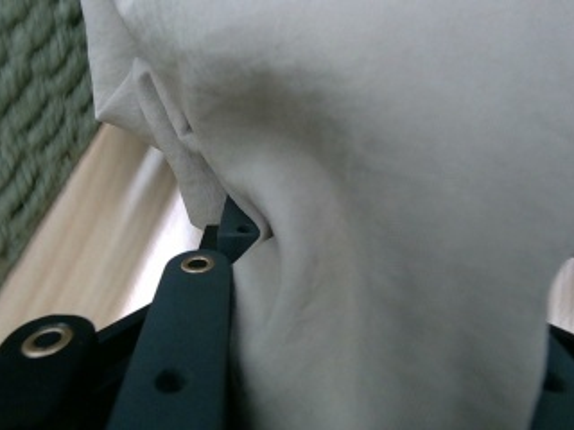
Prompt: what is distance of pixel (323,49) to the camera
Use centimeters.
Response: 6.7 cm.

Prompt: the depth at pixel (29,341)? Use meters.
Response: 0.063 m.

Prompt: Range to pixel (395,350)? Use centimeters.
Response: 6.1 cm.

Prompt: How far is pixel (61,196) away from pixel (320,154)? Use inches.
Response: 5.5 in.

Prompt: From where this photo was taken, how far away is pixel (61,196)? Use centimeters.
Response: 16.5 cm.

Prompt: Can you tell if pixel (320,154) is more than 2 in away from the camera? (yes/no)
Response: Yes.

